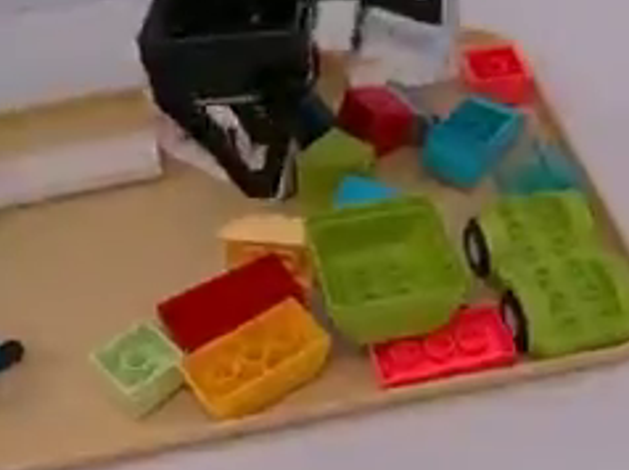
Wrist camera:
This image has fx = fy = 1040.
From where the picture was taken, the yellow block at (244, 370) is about 46.6 cm away.
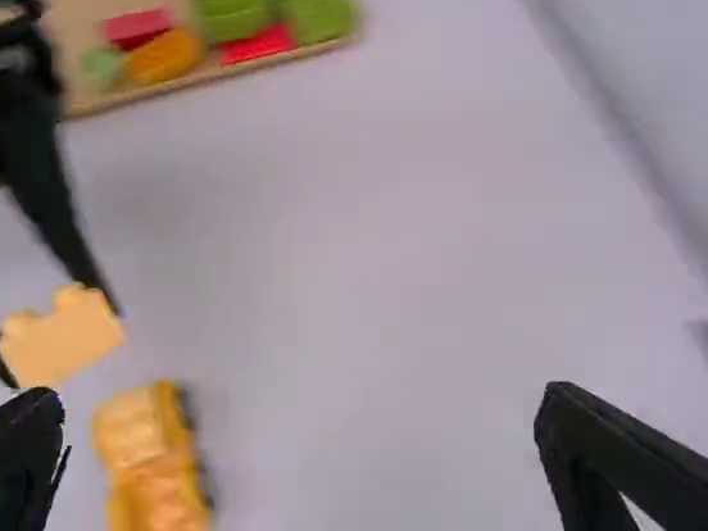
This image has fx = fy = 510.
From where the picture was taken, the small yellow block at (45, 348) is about 15.3 cm away.
